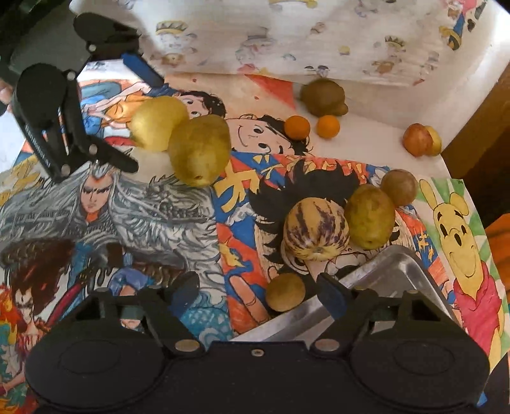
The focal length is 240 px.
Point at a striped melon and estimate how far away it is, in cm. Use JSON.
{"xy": [315, 232], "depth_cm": 16.3}
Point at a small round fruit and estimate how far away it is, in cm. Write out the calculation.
Position in the image: (285, 291)
Endpoints: (267, 303), (303, 280)
Size in pixels = √((303 − 267)² + (303 − 280)²) = 43 px
Real size ≈ 3.0 cm
Depth = focal length × real size ÷ size in pixels = 240 × 3.0 ÷ 43 = 16.7 cm
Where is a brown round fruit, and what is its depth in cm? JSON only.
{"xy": [398, 187], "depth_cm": 25.1}
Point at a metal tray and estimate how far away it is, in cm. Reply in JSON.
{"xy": [376, 274], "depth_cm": 20.0}
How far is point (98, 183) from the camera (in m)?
0.173
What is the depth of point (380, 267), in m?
0.204
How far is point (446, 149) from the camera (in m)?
0.388
